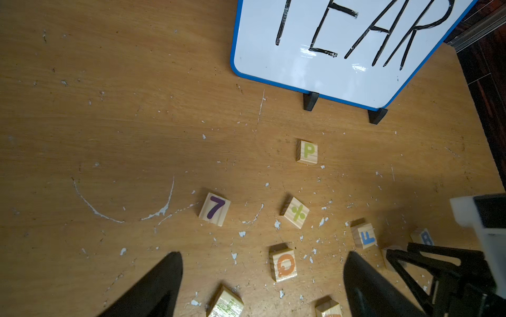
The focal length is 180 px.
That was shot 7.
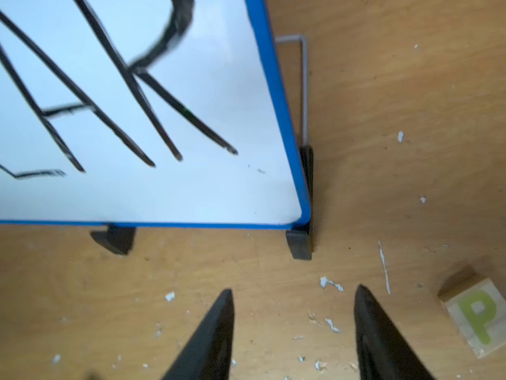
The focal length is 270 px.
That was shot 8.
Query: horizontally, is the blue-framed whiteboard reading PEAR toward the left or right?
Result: left
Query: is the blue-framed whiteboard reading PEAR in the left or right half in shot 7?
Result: right
